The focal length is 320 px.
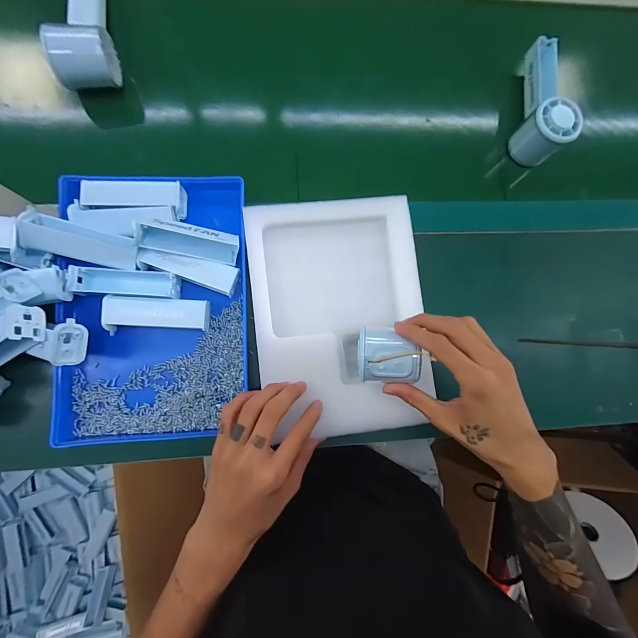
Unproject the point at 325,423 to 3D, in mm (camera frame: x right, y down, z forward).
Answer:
(7, 111, 344)

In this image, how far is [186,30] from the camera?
646 mm

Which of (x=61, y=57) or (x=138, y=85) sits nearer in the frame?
(x=61, y=57)

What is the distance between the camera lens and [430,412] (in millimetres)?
302

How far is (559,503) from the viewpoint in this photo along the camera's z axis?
28.2 centimetres

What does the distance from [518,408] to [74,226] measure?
457mm

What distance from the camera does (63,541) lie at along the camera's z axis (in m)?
0.750

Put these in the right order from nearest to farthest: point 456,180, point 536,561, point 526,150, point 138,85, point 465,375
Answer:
1. point 465,375
2. point 536,561
3. point 526,150
4. point 456,180
5. point 138,85

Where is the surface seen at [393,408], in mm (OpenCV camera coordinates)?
(76, 92, 332)

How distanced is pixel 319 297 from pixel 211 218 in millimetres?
155

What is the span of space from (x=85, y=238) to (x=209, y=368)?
0.596ft

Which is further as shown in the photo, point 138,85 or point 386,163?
point 138,85

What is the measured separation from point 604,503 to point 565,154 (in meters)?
0.852

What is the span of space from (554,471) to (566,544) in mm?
62

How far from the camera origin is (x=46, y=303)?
30.8 cm

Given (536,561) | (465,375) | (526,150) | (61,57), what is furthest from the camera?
(526,150)

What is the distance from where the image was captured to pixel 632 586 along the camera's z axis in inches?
29.89

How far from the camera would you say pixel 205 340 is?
36.2 cm

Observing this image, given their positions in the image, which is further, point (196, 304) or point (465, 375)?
point (196, 304)

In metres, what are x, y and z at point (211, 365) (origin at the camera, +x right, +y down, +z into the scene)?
(-0.120, 0.052, 0.360)

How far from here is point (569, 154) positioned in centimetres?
71.9

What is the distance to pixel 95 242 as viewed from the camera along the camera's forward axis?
33.2cm

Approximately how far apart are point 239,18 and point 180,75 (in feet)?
0.550
